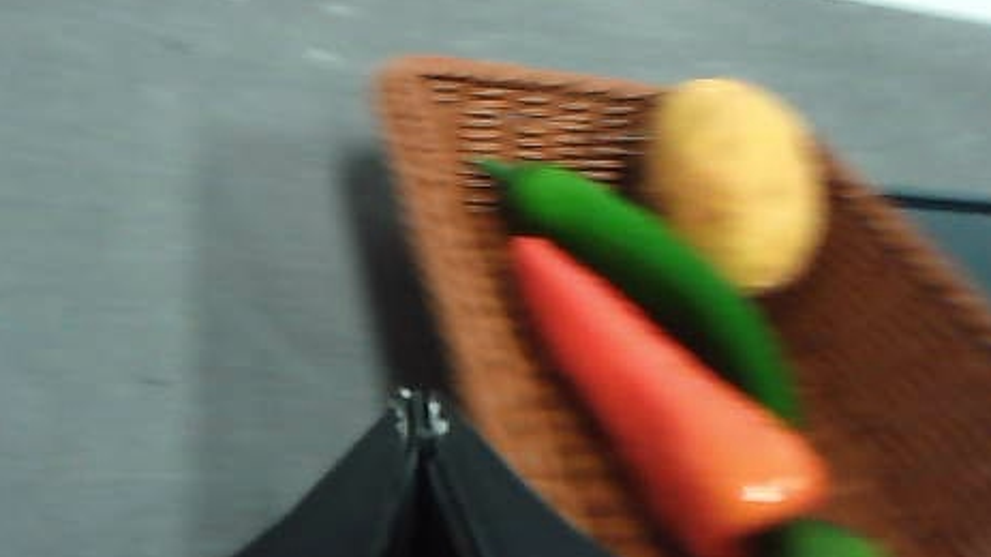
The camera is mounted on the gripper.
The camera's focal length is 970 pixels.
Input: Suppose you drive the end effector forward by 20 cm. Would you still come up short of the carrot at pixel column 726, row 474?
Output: No.
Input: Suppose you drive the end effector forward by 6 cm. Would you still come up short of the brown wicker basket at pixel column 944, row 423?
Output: Yes.
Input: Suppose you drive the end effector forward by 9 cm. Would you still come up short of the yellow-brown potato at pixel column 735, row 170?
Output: Yes.
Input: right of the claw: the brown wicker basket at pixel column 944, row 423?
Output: Yes.
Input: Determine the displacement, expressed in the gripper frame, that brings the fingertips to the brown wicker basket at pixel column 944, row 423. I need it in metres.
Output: Right: 0.167 m; down: 0.094 m; forward: 0.155 m.
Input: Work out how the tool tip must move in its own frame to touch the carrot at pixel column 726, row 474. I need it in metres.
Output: Right: 0.078 m; down: 0.074 m; forward: 0.097 m.
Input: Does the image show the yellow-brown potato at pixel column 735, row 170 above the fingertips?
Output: Yes.
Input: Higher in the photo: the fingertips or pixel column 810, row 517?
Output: The fingertips.
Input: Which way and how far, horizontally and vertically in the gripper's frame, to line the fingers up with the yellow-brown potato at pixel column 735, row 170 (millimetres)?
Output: Right: 115 mm; down: 32 mm.
